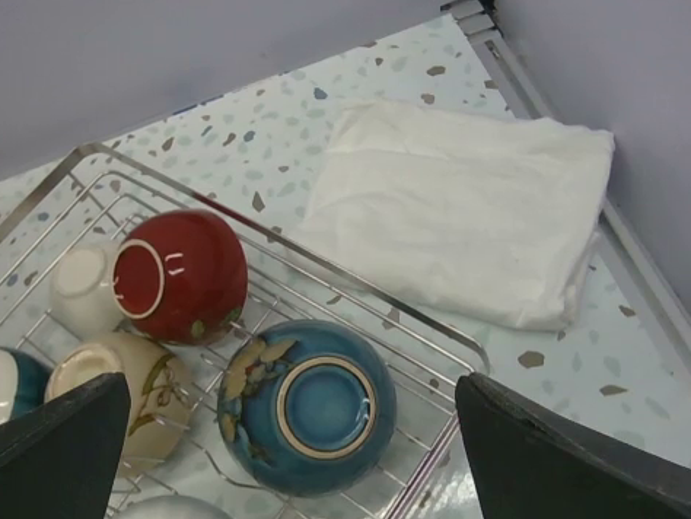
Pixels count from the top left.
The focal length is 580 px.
Prompt: If the dark red bowl at (181, 268) were pushed directly away from the centre of the photo, which way would it move in the image, right or left?
Response: Left

Prompt: In a top-bottom mirrored copy of this photo, which side shows the dark red bowl at (181, 268), left or right?
Response: Left

